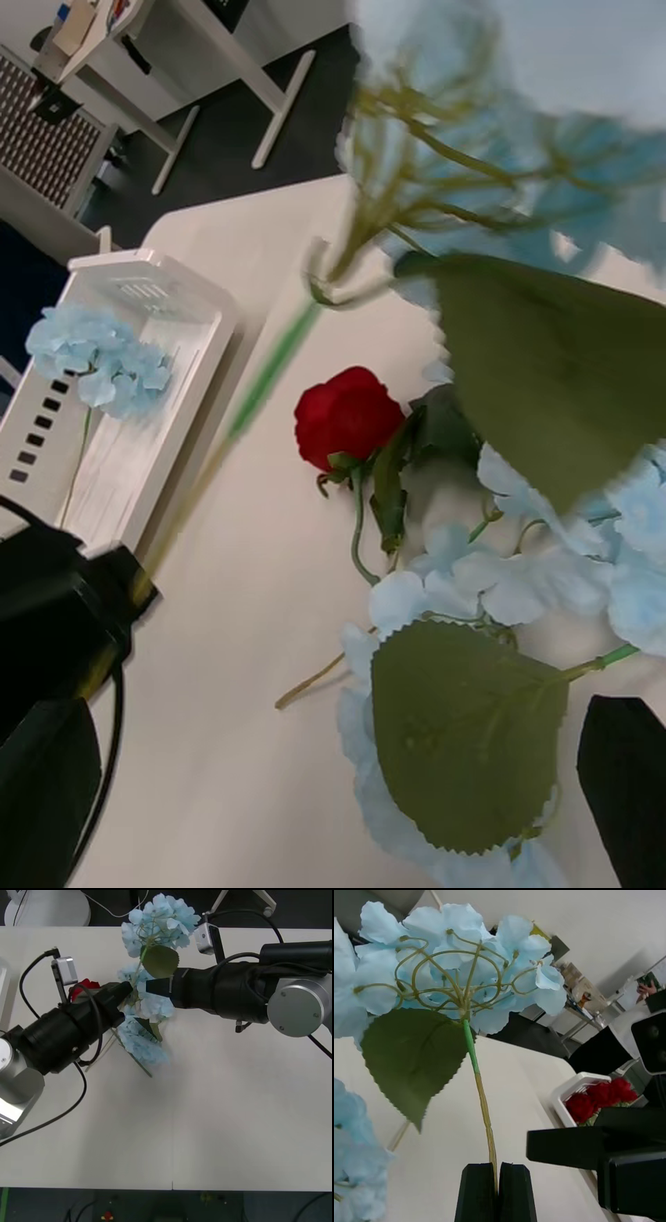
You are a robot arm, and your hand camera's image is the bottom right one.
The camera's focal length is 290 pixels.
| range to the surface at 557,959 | 2.591 meters |
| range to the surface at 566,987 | 2.721 meters |
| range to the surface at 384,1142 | 0.343 meters |
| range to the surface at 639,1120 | 0.187 meters |
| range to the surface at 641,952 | 3.290 meters |
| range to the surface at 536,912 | 2.220 meters |
